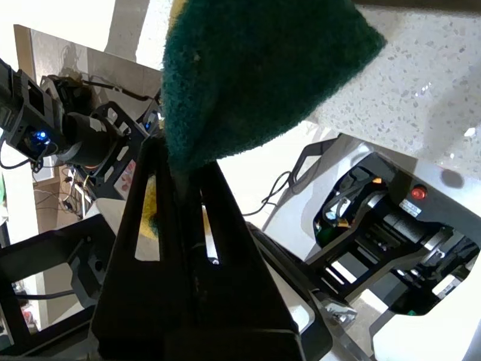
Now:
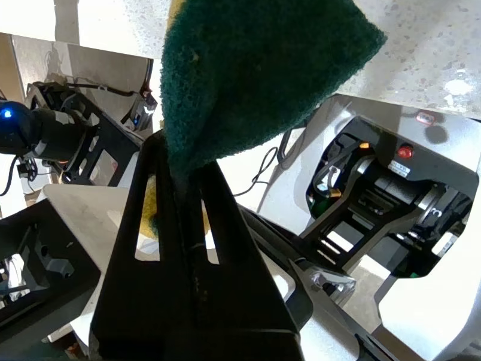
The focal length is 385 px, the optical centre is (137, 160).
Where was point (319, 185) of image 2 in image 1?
[328, 214]
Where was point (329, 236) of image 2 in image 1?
[333, 265]
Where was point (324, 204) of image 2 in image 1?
[329, 232]
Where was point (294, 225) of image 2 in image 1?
[298, 249]
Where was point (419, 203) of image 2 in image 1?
[425, 244]
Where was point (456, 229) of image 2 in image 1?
[459, 273]
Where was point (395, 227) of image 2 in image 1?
[400, 264]
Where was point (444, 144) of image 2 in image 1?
[458, 190]
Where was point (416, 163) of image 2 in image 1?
[427, 204]
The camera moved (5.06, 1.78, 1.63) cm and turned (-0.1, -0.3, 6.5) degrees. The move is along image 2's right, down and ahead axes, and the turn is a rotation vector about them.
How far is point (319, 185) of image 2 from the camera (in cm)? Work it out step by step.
Match in image 1: (328, 214)
Lens distortion: small
Without the rotation = (328, 214) rotated by (0.1, 0.3, -6.5) degrees = (335, 191)
Disparity in x = 335 − 319 = 16 px
Pixels from centre = 335 − 137 = 198 px
Depth = (focal length × move right − pixels from centre × move ahead) / disparity = (385 × 5.06 − 198 × 1.63) / 16 = (1948.1 − 322.74) / 16 = 1625.36 / 16 = 101.6 cm
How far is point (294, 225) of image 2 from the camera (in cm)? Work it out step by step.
Match in image 1: (298, 249)
Lens distortion: small
Without the rotation = (298, 249) rotated by (0.1, 0.3, -6.5) degrees = (309, 230)
Disparity in x = 309 − 294 = 15 px
Pixels from centre = 309 − 137 = 172 px
Depth = (focal length × move right − pixels from centre × move ahead) / disparity = (385 × 5.06 − 172 × 1.63) / 15 = (1948.1 − 280.36) / 15 = 1667.74 / 15 = 111.2 cm
